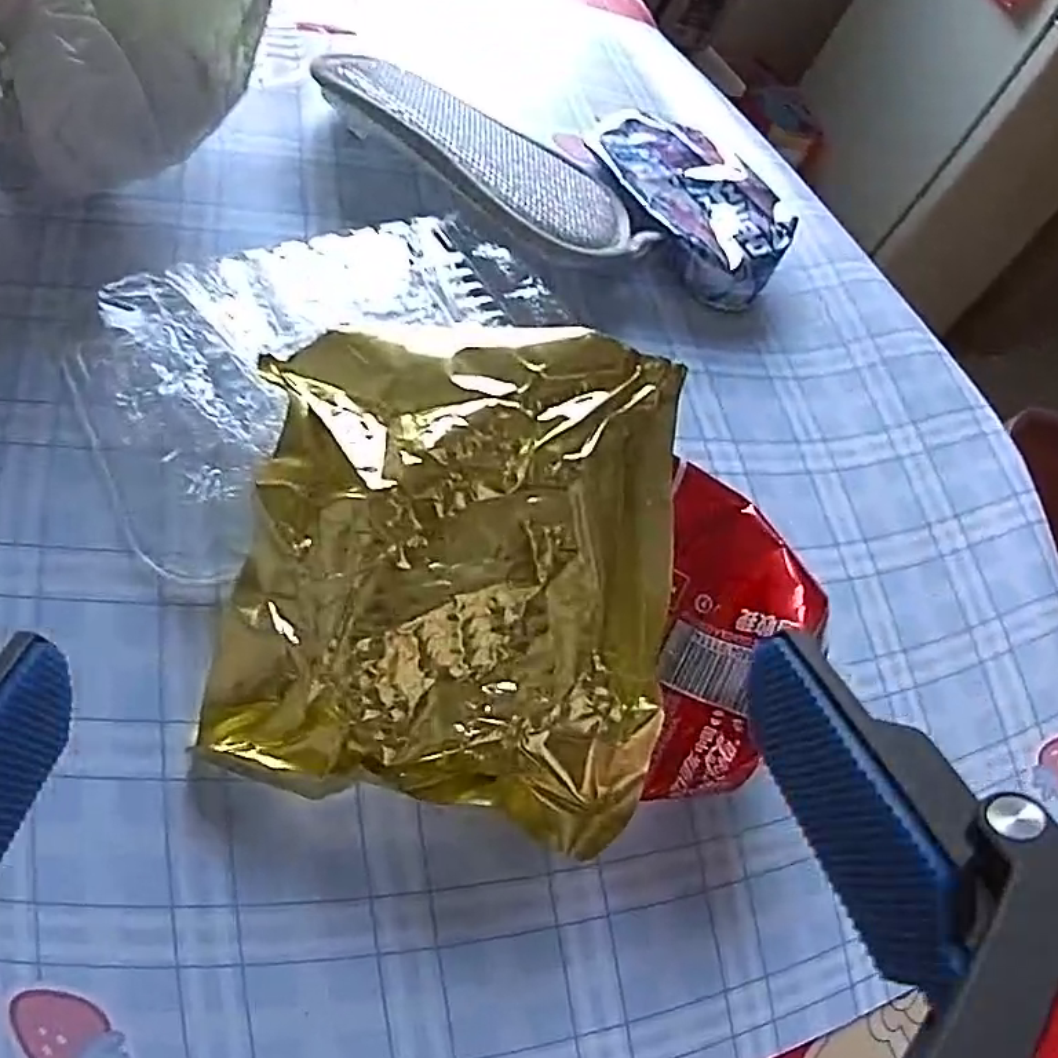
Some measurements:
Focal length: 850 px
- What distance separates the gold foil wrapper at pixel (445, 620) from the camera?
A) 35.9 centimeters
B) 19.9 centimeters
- B
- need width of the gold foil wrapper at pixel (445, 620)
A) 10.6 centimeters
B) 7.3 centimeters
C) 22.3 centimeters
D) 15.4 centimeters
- A
